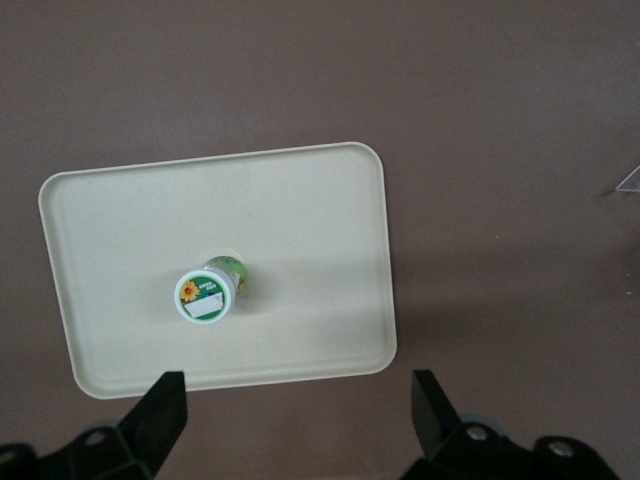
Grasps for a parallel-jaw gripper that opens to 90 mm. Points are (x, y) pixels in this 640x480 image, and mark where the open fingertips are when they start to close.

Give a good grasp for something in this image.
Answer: [[185, 261], [237, 315]]

